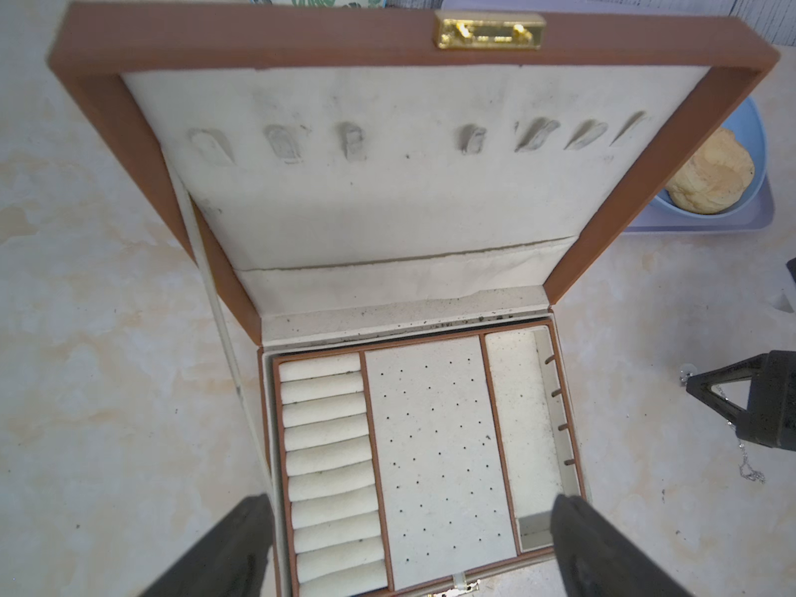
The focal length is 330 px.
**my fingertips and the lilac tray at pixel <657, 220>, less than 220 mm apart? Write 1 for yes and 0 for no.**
0

